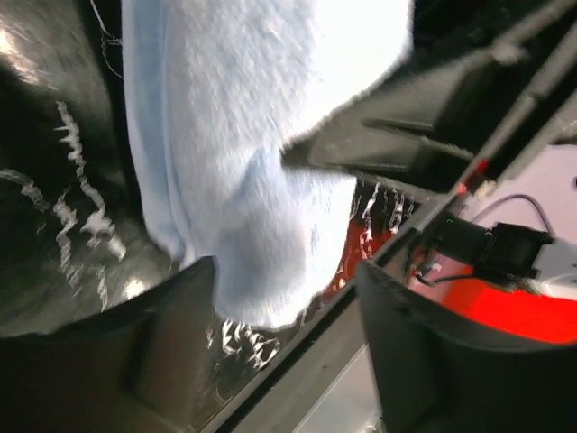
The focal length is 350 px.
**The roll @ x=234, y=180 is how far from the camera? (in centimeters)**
12.6 cm or so.

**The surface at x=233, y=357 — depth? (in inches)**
10.1 in.

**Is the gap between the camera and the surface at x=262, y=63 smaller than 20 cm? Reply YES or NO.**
YES

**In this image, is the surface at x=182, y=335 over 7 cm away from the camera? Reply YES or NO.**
YES

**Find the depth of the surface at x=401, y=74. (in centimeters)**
Approximately 11.8 cm.

